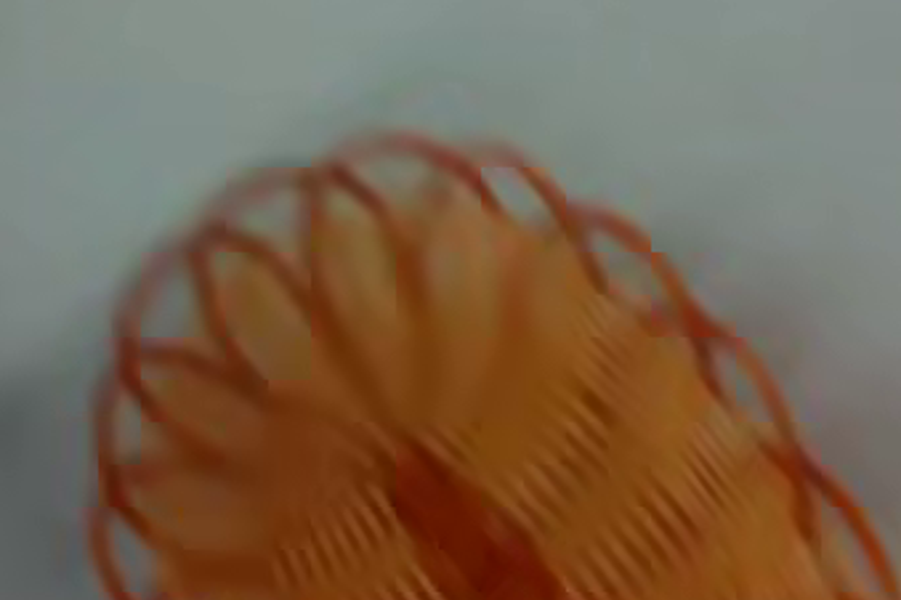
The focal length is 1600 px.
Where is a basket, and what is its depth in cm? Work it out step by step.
Pixel: (445, 468)
Edges: (99, 493), (843, 488)
Size in pixels = sqrt((843 - 99)**2 + (493 - 488)**2) = 744 px
Actual size ~ 14.3 cm
Distance = focal length * actual size / size in pixels = 1600 * 14.3 / 744 = 30.8 cm
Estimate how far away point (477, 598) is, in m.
0.314
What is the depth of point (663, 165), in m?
0.350
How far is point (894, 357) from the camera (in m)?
0.315
